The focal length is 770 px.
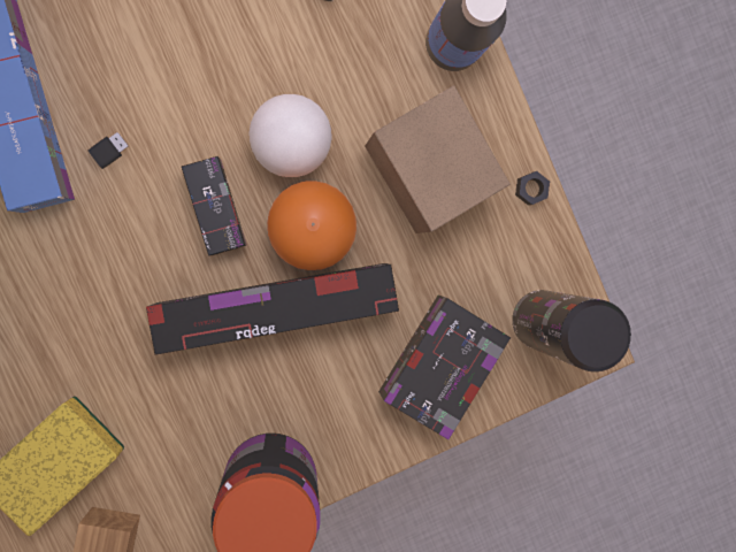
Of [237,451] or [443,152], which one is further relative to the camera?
[237,451]

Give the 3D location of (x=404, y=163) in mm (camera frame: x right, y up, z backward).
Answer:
(28, 86, -591)

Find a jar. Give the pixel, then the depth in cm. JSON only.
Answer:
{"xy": [267, 498], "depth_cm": 54.4}

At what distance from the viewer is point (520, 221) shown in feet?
2.245

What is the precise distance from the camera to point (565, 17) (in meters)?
1.345

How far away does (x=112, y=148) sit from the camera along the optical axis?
2.103 feet

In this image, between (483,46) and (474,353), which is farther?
(474,353)

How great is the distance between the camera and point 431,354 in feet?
2.086

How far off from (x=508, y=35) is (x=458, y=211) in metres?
0.844

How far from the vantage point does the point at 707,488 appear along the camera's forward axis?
1.400 metres

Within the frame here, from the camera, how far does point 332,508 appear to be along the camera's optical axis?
4.388ft

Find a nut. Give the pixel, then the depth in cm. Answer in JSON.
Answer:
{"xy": [541, 183], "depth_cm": 67.6}

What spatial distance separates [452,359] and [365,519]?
2.602ft

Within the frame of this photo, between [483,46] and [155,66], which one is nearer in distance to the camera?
[483,46]

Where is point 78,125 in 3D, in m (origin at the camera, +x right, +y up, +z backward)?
(-0.241, 0.125, -0.646)

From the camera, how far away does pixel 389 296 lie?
626mm

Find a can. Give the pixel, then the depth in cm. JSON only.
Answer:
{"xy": [573, 329], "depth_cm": 55.4}

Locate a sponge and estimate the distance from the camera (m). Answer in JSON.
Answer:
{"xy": [51, 466], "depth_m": 0.623}

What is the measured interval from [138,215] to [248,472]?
239 millimetres

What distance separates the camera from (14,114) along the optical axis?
60.5 centimetres

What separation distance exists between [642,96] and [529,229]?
80.7 cm
